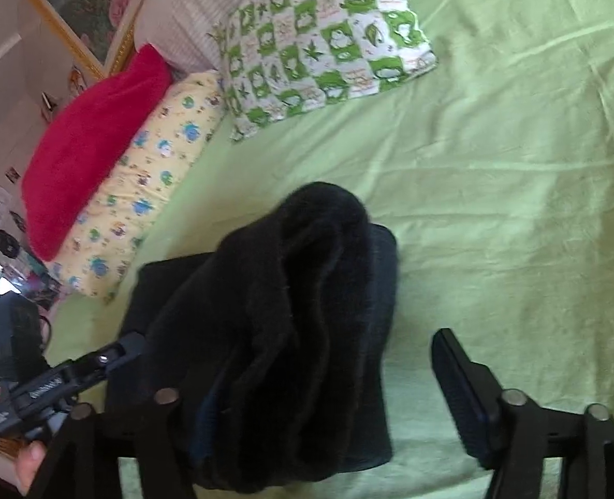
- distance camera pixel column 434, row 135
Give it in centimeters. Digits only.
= 22.6
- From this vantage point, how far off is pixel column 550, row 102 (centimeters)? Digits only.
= 16.8
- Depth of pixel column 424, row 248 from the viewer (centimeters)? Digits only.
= 17.5
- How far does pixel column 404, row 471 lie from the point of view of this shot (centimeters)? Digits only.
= 11.1
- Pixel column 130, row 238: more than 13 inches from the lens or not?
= Yes.
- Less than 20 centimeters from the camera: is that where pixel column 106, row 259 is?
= No.
